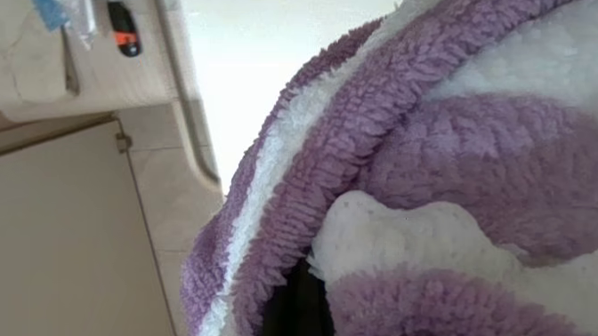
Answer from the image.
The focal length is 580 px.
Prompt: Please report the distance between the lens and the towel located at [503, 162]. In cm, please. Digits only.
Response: 9

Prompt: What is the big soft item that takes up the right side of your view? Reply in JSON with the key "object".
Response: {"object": "striped towel"}

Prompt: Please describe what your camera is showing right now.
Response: A fluffy fabric with purple and white stripes fills much of the view beside a bright white surface, with a pale floor and a few small items off to the left.

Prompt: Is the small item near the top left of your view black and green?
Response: No, it's black and orange.

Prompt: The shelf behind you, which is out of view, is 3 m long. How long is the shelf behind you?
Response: The shelf behind me is 3 m long.

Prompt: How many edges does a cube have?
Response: A cube has 12 edges.

